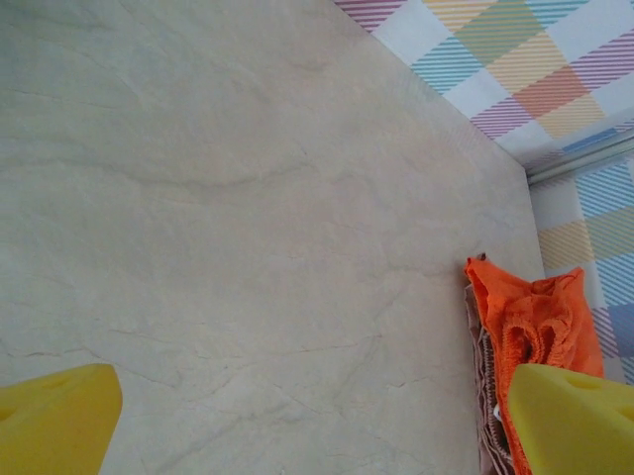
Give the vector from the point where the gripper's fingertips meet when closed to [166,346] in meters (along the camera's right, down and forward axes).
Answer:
(-0.095, 0.035, 0.160)

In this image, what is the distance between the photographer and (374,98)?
0.51 m

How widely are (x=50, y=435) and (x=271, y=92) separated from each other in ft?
1.19

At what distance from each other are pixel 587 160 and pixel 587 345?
18.48 inches

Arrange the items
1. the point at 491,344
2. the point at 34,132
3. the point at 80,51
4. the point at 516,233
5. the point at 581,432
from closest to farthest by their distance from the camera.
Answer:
the point at 581,432, the point at 34,132, the point at 80,51, the point at 491,344, the point at 516,233

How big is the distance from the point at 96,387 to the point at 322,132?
1.209 ft

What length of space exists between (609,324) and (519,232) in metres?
0.22

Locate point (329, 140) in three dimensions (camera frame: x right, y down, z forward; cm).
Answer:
(2.0, -10.7, 42.1)

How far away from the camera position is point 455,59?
583 mm

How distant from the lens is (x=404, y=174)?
0.50m

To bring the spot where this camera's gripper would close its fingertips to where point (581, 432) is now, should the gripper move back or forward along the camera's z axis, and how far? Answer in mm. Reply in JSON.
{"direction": "back", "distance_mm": 22}

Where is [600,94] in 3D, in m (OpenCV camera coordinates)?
(0.480, -0.239, 0.638)

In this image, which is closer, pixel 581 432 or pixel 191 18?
pixel 581 432

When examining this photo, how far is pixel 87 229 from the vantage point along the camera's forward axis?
24.1 cm

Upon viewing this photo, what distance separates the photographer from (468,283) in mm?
532

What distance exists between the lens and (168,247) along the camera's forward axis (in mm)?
272

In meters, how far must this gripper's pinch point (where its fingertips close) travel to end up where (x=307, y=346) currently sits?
0.24

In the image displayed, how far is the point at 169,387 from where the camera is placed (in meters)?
0.25

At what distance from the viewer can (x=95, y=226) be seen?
0.802ft

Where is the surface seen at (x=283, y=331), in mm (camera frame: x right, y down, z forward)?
(-22, 75, 315)

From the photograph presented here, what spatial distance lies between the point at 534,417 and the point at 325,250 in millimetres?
290

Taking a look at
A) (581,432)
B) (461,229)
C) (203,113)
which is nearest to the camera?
(581,432)

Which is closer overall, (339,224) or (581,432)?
(581,432)

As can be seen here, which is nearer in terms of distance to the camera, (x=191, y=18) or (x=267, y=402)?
(x=267, y=402)

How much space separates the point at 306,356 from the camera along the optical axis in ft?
1.06

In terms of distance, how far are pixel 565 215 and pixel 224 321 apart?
773 millimetres

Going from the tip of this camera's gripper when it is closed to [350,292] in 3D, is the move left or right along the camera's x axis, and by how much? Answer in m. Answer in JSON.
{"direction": "right", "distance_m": 0.037}
